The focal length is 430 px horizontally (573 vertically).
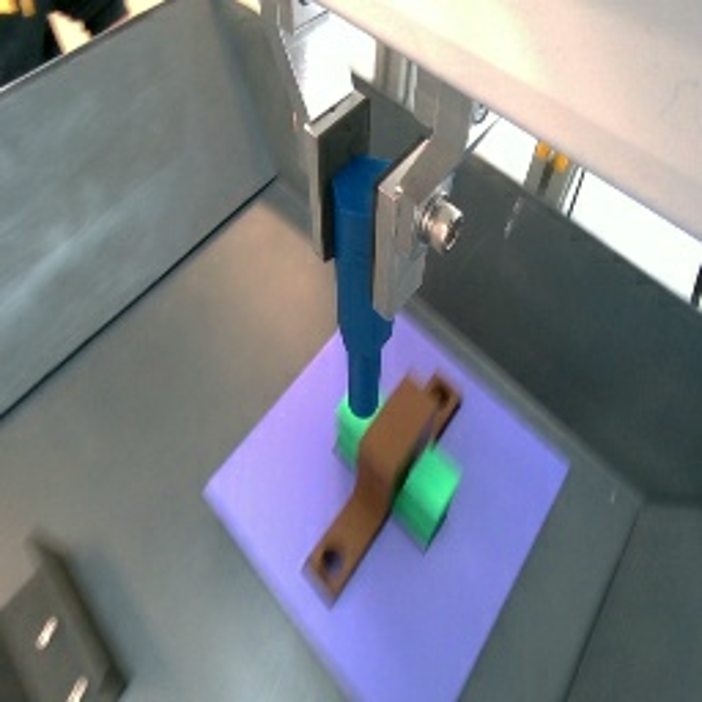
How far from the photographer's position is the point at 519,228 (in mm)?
409

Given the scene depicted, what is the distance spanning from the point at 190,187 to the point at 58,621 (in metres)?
0.390

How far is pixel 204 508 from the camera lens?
1.377ft

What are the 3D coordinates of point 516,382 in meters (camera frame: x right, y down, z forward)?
(0.193, 0.027, 0.474)

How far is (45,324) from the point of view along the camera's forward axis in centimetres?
47.6

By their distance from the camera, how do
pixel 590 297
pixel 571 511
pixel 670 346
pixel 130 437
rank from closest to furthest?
pixel 670 346
pixel 590 297
pixel 571 511
pixel 130 437

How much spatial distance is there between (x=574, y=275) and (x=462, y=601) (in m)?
0.239

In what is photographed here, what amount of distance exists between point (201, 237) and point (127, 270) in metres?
0.097

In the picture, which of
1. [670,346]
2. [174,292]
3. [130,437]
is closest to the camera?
[670,346]

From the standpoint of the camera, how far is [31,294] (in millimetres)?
469

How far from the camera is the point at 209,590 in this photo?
0.388m

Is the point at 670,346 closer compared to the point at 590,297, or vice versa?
the point at 670,346

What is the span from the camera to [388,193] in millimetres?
112

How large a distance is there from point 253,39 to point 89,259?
29.0 cm

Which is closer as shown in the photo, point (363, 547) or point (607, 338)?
point (363, 547)

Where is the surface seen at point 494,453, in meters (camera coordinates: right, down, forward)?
(0.137, 0.070, 0.386)

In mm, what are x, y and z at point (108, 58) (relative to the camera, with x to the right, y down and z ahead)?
(-282, -263, 508)

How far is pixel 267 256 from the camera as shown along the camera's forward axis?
55.8cm

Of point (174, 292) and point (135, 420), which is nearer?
point (135, 420)

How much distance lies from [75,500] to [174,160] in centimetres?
32.5

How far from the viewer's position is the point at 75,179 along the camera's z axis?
1.609 feet

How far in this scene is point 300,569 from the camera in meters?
0.344

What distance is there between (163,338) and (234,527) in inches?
8.91
